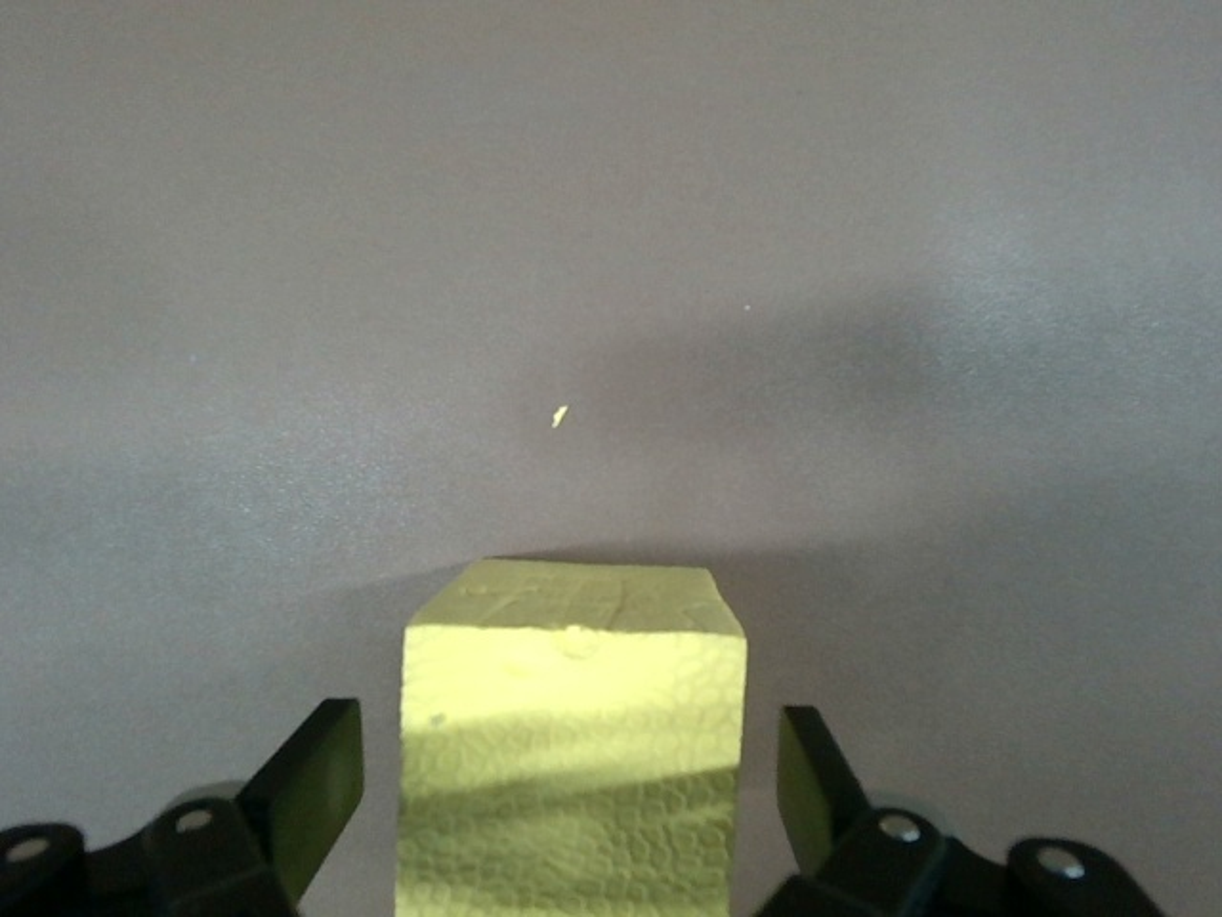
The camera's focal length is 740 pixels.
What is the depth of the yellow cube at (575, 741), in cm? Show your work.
Actual span ~ 5.9 cm
Endpoints: (402, 736), (739, 746)
Apparent span = sqrt((739 - 402)**2 + (746 - 736)**2) = 337 px
Depth = focal length * actual span / apparent span = 740 * 5.9 / 337 = 13.0 cm
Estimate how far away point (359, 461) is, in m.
0.19
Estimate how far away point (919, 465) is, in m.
0.19
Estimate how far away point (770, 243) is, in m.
0.19
